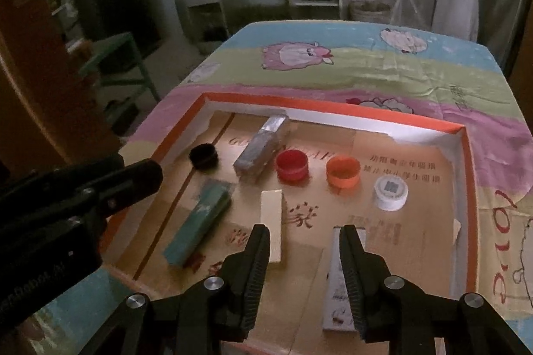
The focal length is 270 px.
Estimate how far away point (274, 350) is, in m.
0.149
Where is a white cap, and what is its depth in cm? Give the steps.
Position in the image: (391, 190)
Edges: (390, 211), (391, 174)
Size in pixels = √((391 - 390)² + (211 - 174)²) = 37 px
True size ≈ 3.1 cm
Depth = focal length · true size / size in pixels = 270 · 3.1 / 37 = 22.6 cm
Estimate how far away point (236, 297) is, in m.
0.073
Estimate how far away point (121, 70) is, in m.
1.873
